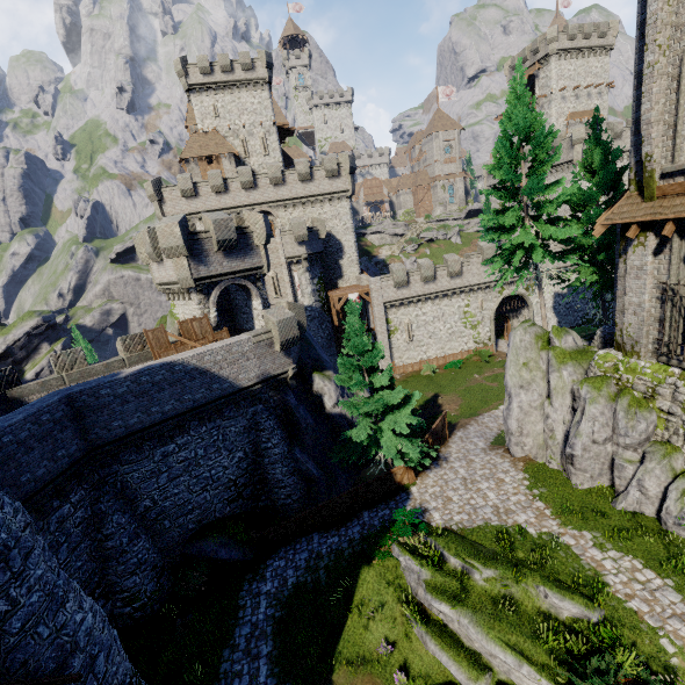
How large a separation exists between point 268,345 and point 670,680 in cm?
1902

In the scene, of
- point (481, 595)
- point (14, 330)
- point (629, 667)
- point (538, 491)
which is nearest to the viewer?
point (629, 667)

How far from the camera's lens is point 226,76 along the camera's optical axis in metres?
47.2

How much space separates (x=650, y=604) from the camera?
36.3 ft

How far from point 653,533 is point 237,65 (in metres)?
58.7

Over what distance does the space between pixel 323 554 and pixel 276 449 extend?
6024 mm

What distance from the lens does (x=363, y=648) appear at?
526 inches

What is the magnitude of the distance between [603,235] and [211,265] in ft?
74.4

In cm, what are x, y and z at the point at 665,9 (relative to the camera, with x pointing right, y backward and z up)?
(1056, -1245, 1085)

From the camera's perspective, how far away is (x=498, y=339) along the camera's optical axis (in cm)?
4744

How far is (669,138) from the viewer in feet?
43.4

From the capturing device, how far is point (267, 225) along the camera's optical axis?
24365 millimetres

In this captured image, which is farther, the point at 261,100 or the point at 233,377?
the point at 261,100

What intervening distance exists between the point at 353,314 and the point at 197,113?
145ft

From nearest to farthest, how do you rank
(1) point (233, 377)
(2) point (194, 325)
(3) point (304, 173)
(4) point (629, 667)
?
(4) point (629, 667)
(1) point (233, 377)
(2) point (194, 325)
(3) point (304, 173)

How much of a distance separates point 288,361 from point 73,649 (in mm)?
14419

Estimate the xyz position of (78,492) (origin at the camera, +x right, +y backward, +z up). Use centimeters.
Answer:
(-1081, -1503, -616)

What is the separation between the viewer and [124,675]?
11522 mm

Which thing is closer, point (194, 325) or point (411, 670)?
point (411, 670)

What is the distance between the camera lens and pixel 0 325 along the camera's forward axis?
65534mm

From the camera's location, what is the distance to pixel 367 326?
143 feet

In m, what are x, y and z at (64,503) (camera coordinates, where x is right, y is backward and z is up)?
(-10.87, -14.34, -6.29)

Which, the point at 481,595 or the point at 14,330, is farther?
the point at 14,330
